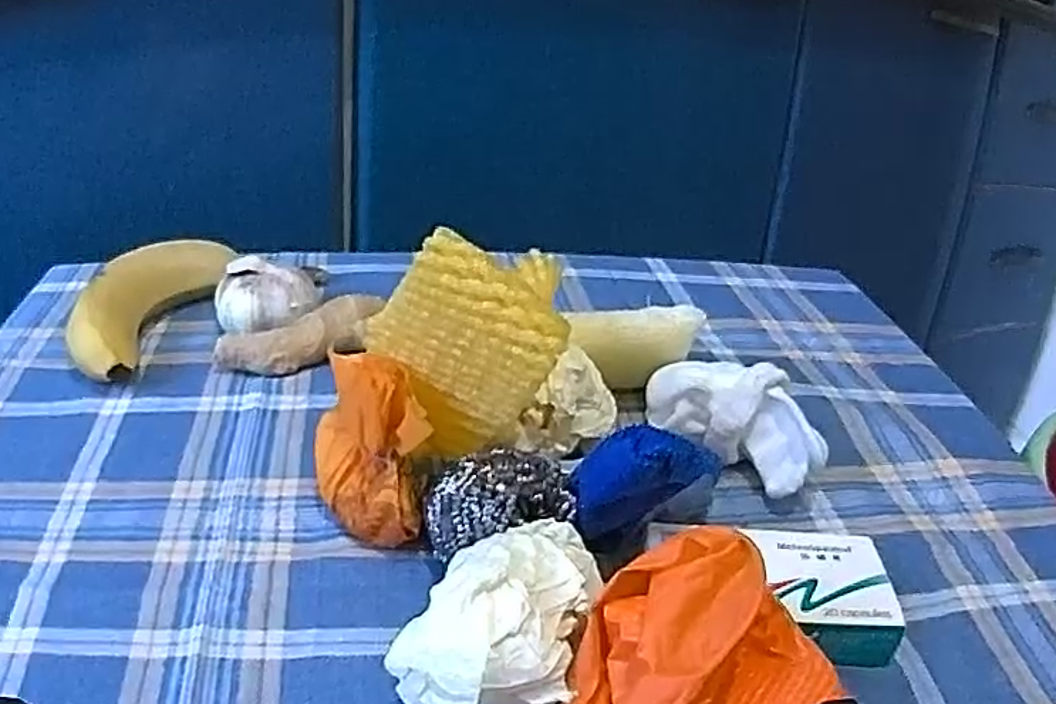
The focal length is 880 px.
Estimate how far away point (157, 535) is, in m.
0.321
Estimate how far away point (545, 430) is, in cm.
34.0
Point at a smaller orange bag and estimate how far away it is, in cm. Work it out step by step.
Position in the image: (368, 455)
Edge pixels: (359, 542), (383, 358)
Size in pixels = sqrt((383 - 359)^2 + (542 - 358)^2) = 186 px
Physical size: about 6.8 cm
Depth = focal length * physical size / size in pixels = 880 * 6.8 / 186 = 32.2 cm
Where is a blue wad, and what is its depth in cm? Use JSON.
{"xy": [643, 477], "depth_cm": 27.1}
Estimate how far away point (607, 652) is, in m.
0.222
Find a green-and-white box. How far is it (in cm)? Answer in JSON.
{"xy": [834, 598], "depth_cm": 27.3}
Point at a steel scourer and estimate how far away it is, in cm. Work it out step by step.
Position in the image: (500, 494)
Edge pixels: (423, 525), (566, 469)
Size in pixels = sqrt((566 - 423)^2 + (525 - 469)^2) = 154 px
Physical size: about 5.2 cm
Depth = focal length * physical size / size in pixels = 880 * 5.2 / 154 = 29.7 cm
